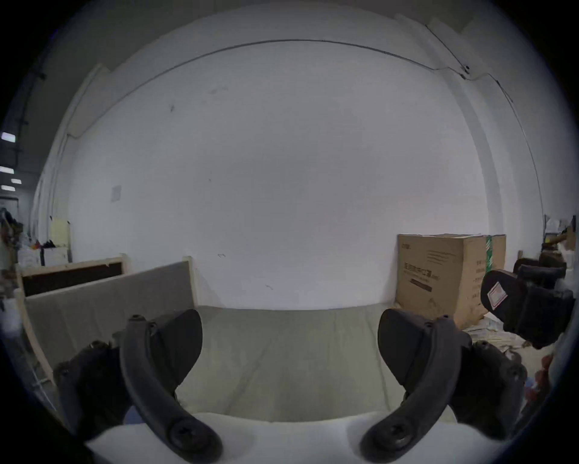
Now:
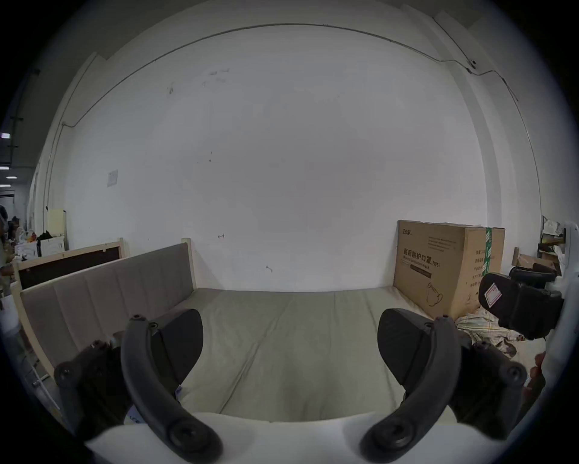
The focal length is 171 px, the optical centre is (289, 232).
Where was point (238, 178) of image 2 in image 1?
[238, 198]
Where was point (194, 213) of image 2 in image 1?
[195, 232]
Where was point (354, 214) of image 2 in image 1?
[352, 231]
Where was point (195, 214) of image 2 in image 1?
[197, 233]
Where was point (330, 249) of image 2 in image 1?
[330, 266]
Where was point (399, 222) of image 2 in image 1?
[398, 236]
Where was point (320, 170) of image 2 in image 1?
[317, 189]
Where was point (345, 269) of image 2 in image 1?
[345, 286]
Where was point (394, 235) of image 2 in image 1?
[393, 250]
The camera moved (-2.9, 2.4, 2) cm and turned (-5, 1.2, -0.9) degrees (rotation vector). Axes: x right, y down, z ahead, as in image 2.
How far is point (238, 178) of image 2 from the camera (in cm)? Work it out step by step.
Same point in image 1: (238, 198)
Lens distortion: small
With the camera's turn undone = (238, 198) rotated by (5, -1.2, 0.9) degrees = (234, 181)
Shift in x = 234 - 238 = -4 px, too small to triangulate
Depth by eye ~ 103.8 cm
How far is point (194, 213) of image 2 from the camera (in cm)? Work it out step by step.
Same point in image 1: (195, 232)
Lens distortion: too large to triangulate
Depth by eye ~ 106.2 cm
